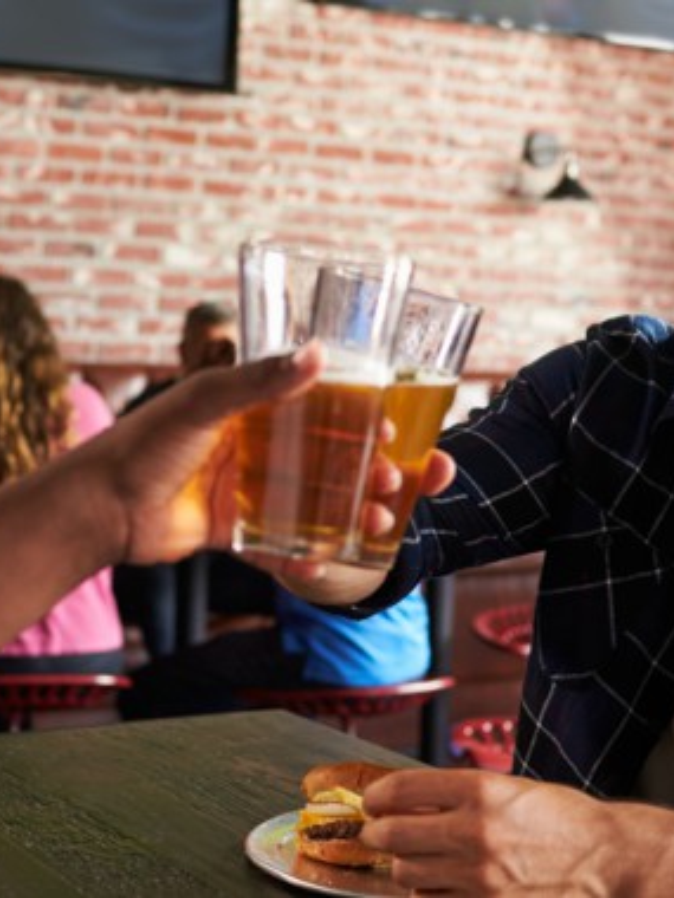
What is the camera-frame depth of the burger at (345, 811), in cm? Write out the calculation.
Edge pixels: (346, 761), (346, 869)
True span across the view ≈ 8.0 cm
Apparent span = 869 − 761 = 108 px
Focal length ≈ 1700 px
Depth = focal length × true span ÷ apparent span = 1700 × 8.0 ÷ 108 = 125.9 cm
